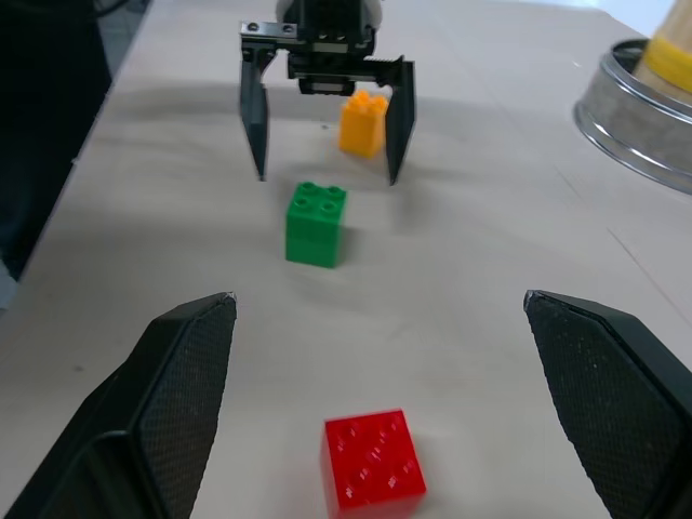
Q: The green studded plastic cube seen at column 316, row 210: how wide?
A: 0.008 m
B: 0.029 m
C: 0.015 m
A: B
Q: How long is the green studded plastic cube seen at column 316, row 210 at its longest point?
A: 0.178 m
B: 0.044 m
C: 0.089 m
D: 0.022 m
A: B
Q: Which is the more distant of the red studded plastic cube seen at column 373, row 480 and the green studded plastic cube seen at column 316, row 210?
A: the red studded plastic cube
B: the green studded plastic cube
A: B
